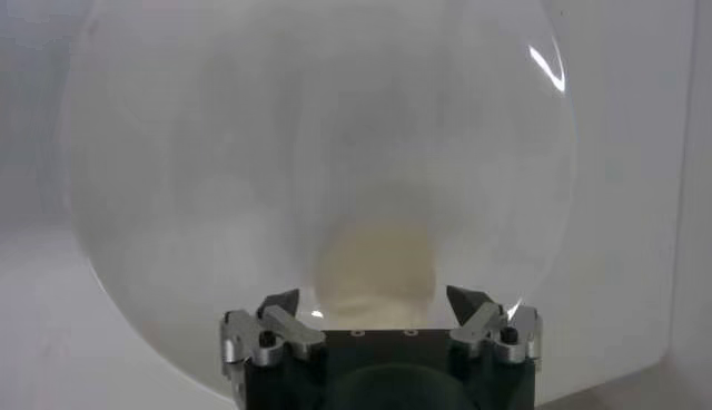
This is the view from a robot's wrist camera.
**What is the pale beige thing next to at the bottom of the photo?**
It is next to the gripper, between its two jaws.

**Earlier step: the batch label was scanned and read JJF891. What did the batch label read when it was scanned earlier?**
The batch label read JJF891.

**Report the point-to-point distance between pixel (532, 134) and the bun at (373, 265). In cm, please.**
About 15.4 centimeters apart.

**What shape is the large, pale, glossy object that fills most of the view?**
The large glossy object is round.

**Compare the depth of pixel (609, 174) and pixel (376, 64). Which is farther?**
Pixel (609, 174) is farther.

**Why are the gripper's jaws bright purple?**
They aren't purple; they're grey and black.

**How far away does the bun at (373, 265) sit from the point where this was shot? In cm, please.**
About 25.4 centimeters.

